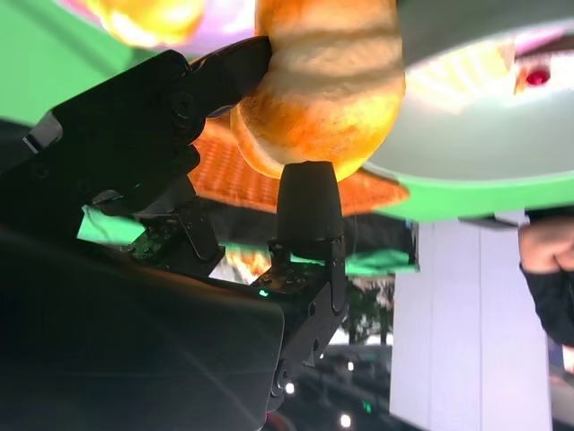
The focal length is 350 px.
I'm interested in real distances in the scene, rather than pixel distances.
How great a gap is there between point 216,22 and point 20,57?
21.0 cm

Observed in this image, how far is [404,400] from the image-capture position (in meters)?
2.712

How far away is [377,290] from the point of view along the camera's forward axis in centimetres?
358.5

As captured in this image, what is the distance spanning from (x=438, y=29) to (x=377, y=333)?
5422 mm

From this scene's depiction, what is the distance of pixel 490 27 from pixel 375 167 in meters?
0.158

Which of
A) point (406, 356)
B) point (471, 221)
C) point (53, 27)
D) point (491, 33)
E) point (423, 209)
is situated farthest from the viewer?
point (406, 356)

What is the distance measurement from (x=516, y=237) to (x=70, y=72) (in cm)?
254.1

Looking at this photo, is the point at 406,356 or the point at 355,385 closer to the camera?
the point at 406,356

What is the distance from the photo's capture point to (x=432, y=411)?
2.506 metres

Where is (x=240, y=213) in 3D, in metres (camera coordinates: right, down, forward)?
(-0.132, -0.006, 0.988)

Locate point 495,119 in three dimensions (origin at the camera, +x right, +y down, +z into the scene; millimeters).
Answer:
(189, -87, 310)

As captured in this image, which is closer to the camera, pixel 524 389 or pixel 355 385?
pixel 524 389

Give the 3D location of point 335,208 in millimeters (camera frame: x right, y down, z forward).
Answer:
(16, -2, 116)

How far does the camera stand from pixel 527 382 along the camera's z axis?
6.665 ft

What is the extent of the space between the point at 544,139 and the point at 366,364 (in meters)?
5.711

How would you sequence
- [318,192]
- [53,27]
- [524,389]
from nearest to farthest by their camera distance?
[318,192]
[53,27]
[524,389]

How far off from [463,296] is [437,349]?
456 mm

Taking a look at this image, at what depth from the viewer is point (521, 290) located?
84.28 inches

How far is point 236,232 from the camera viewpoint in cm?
97.9

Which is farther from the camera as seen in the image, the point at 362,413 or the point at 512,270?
the point at 362,413

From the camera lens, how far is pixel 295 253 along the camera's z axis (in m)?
0.116

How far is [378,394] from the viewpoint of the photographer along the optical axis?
17.270ft

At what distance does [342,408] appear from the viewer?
5.516m
